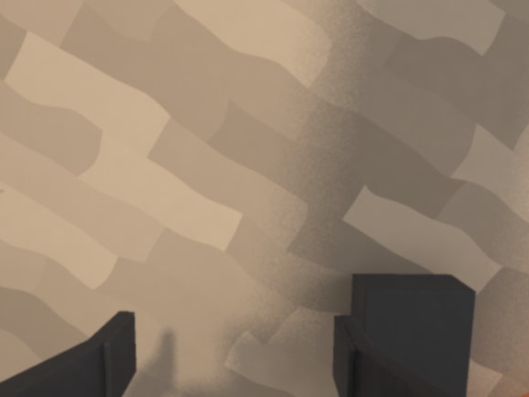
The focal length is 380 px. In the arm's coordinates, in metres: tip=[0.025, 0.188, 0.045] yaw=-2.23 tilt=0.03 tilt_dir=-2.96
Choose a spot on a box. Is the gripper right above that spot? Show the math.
Box: pixel (419, 323)
Spot straight below the gripper: (240, 267)
Offset right in the image ≈ 0.092 m
Offset up in the image ≈ -0.020 m
Image right, in the arm's axes = (cos(yaw), sin(yaw)) = (cos(-2.23), sin(-2.23)) = (-0.612, -0.790)
Image up, in the arm's axes = (-sin(yaw), cos(yaw)) = (0.790, -0.612)
Move = offset right · image right + offset up · image up = 0.092 · (-0.612, -0.790) + (-0.020) · (0.790, -0.612) = (-0.072, -0.060) m
Goal = tip + move = (0.025, 0.188) + (-0.072, -0.060) = (-0.047, 0.128) m
Length of the move = √((-0.072)² + (-0.060)²) = 0.094 m
Lined up (within 0.02 m)? 0.094 ≥ 0.02, so no
